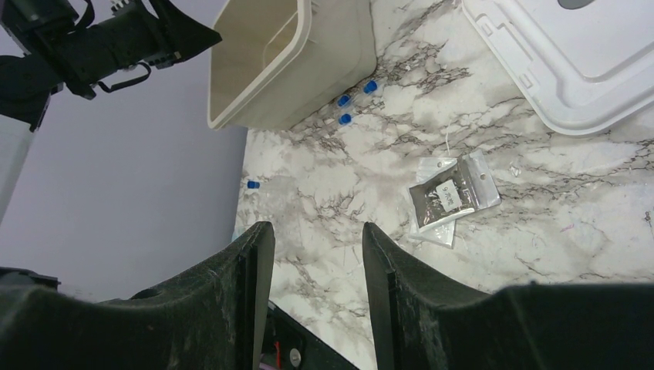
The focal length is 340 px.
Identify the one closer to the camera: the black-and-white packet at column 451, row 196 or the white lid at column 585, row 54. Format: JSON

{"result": "white lid"}

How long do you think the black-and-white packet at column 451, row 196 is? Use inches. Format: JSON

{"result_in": 3.5}

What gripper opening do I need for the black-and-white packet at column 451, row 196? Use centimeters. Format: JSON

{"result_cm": 5.7}

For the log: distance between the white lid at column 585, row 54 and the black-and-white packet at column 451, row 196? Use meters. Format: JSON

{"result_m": 0.163}

